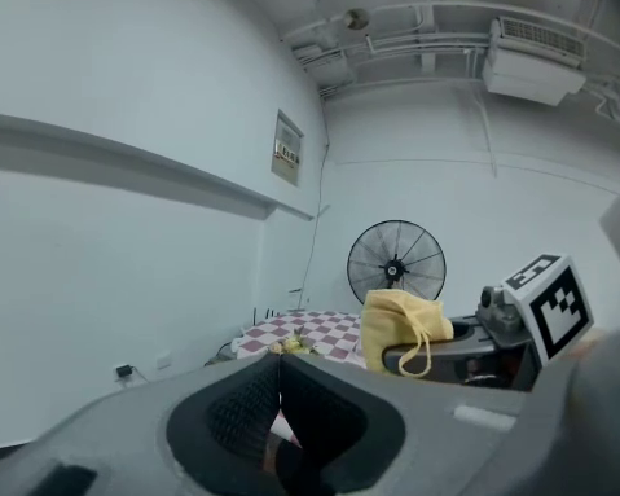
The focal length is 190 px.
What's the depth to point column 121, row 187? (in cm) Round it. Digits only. 62
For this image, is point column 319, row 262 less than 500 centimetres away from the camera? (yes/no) yes
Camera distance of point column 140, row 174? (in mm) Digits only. 690
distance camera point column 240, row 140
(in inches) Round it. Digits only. 41
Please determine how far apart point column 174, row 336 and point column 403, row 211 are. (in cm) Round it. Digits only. 210
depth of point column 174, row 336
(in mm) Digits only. 903
